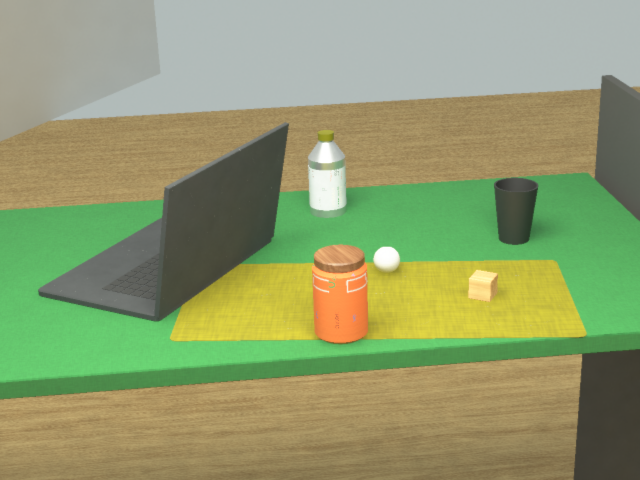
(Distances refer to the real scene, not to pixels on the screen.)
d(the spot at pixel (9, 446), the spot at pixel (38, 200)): 2.06 metres
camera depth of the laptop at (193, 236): 1.58 metres
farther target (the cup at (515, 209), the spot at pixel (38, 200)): the spot at pixel (38, 200)
